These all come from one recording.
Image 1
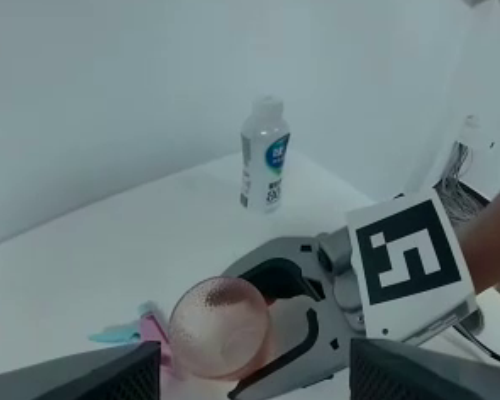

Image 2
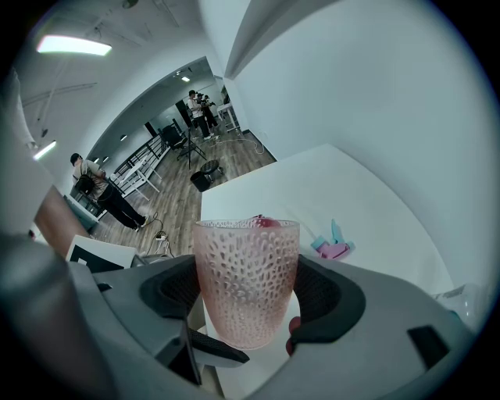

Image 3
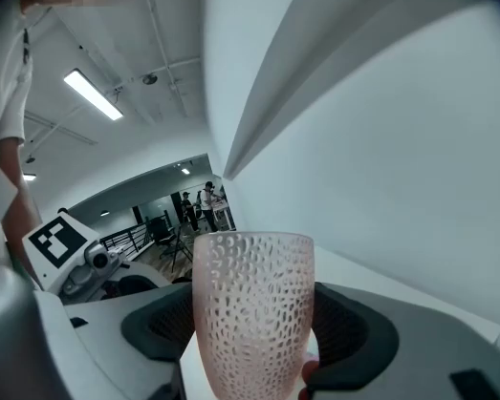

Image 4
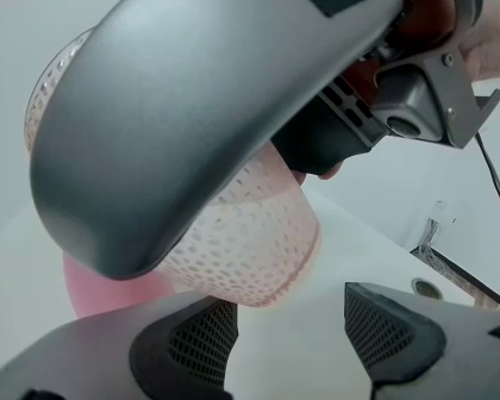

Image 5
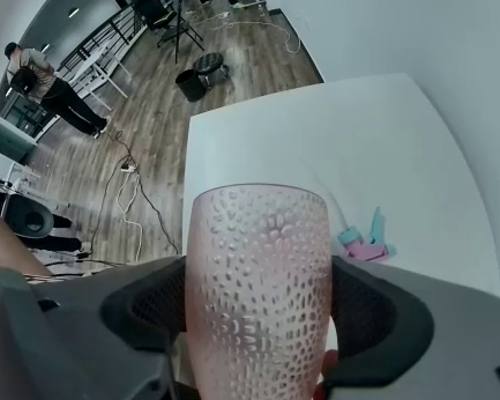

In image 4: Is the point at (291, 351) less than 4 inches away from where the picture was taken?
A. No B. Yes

A

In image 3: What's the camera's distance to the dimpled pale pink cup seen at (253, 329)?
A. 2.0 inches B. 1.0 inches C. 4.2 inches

A

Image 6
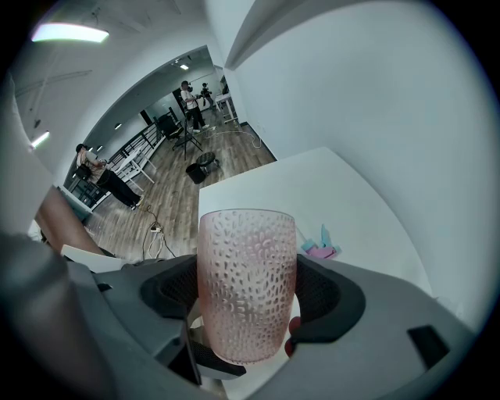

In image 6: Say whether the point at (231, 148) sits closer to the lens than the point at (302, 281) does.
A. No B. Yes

A

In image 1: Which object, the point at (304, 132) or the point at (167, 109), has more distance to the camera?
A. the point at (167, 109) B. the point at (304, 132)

B

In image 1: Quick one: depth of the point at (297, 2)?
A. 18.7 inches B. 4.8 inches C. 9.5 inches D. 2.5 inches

A

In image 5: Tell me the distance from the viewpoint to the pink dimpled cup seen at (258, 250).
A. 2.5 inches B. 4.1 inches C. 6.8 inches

A

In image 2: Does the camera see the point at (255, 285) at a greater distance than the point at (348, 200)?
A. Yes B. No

B

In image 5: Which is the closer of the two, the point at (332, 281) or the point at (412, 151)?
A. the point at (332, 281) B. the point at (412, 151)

A

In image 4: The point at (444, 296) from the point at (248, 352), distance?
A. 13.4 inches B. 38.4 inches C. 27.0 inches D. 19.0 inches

A

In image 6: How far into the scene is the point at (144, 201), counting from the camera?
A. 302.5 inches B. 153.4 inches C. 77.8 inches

C

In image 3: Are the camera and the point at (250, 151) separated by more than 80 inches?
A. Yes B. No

B

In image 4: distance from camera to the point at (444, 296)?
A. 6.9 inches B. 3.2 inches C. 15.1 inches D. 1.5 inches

A

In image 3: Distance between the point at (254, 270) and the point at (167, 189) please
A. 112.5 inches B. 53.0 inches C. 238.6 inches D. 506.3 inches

C

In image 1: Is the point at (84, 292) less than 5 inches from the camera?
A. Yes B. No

B

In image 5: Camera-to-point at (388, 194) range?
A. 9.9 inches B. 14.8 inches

A

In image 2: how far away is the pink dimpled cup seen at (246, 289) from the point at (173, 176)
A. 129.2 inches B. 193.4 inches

A

